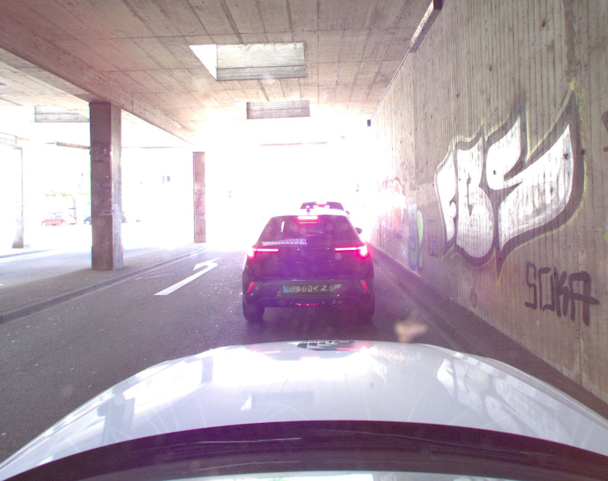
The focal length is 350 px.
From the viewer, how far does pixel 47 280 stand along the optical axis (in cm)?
767

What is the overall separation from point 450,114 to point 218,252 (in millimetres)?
9798

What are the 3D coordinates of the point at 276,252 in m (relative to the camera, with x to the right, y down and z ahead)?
(-0.33, 0.14, 4.52)

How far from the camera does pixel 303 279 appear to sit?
4.46 meters

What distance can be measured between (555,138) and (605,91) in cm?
57

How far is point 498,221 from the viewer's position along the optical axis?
12.8 feet

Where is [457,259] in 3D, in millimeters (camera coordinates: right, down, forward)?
(2312, 277, 5185)

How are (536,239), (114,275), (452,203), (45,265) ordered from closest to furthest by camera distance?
(536,239) → (452,203) → (114,275) → (45,265)

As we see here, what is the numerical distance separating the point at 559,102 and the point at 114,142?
9.18 m

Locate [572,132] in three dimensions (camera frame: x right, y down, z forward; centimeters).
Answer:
(215, -85, 263)

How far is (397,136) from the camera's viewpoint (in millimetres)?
8766

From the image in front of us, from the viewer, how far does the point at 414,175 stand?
7276 millimetres

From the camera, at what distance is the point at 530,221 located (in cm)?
332

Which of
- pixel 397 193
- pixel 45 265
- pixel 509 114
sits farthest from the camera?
pixel 45 265

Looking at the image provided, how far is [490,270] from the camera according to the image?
13.7 feet

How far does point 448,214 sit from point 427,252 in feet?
4.61

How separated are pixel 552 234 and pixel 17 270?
12.3 meters

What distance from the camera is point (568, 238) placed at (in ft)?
9.19

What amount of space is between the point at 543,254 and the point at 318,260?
2.38m

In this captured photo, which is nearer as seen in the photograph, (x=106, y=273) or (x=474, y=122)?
(x=474, y=122)

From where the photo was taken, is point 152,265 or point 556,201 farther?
point 152,265

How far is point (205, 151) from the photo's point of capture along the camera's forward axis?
15612 millimetres

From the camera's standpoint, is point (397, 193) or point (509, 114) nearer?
point (509, 114)
